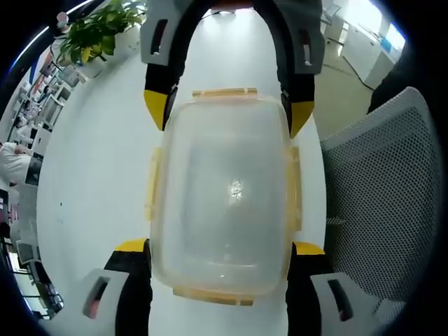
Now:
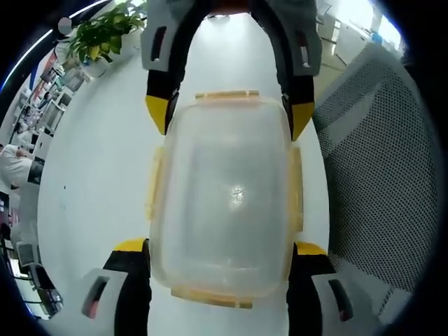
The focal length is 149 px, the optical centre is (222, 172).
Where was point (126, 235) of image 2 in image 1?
hidden
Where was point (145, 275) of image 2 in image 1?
on the gripper
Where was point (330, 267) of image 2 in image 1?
on the gripper
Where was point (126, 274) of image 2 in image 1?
on the gripper
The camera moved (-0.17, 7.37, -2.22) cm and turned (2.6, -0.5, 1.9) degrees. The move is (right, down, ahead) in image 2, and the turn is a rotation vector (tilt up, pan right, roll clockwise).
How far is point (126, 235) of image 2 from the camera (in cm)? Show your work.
In image 1: hidden, so can't triangulate
Depth ≈ 18.0 cm
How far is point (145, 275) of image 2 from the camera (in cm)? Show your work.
In image 1: it moves with the camera, so can't triangulate
Depth ≈ 5.8 cm
